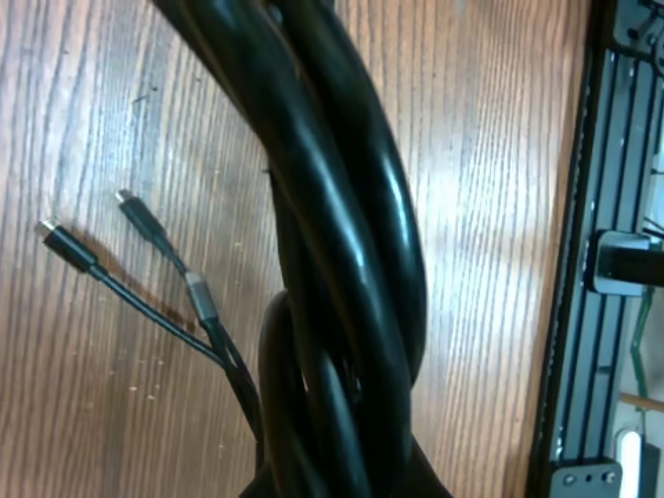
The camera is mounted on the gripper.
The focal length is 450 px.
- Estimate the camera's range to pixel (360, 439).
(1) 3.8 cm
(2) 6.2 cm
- 2
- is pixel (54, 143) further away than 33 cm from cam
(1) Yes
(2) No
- 2
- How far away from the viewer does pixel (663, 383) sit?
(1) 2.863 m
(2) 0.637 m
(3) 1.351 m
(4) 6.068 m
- 3
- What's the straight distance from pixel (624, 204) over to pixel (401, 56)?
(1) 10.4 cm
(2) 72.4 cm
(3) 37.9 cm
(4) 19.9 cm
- 4
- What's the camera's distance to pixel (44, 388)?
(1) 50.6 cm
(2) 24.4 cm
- 2
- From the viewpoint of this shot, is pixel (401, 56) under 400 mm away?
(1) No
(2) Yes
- 2
